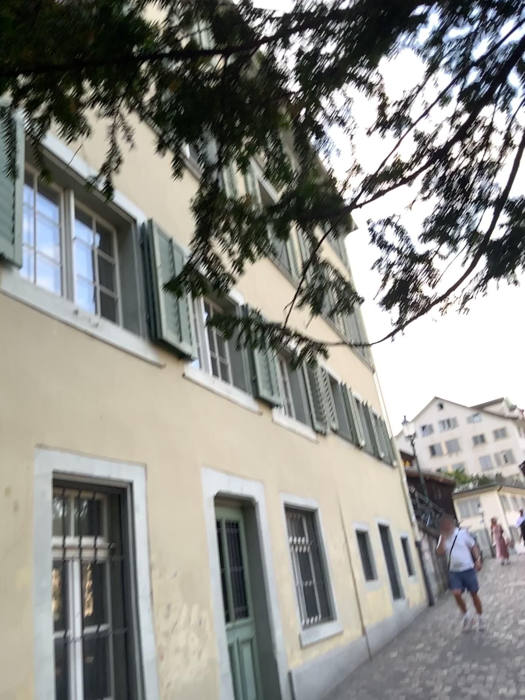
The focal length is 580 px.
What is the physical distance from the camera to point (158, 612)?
416cm

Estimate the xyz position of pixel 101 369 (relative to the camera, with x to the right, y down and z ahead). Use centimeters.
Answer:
(-119, 15, 428)

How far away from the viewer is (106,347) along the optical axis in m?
4.41

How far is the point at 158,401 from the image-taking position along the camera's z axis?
16.2ft

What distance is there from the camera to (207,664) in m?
4.52

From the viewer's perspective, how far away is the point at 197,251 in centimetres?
120

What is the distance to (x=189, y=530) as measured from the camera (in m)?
4.77

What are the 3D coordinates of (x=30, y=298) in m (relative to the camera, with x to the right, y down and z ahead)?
(-1.49, -0.32, 3.73)

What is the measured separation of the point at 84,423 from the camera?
13.0 ft

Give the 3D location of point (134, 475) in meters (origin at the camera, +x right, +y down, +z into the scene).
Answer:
(-0.94, 0.93, 4.25)

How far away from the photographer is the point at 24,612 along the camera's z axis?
3.05 meters

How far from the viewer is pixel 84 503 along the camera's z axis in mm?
3932

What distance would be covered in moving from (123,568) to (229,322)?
9.77ft

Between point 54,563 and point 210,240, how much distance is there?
10.3ft
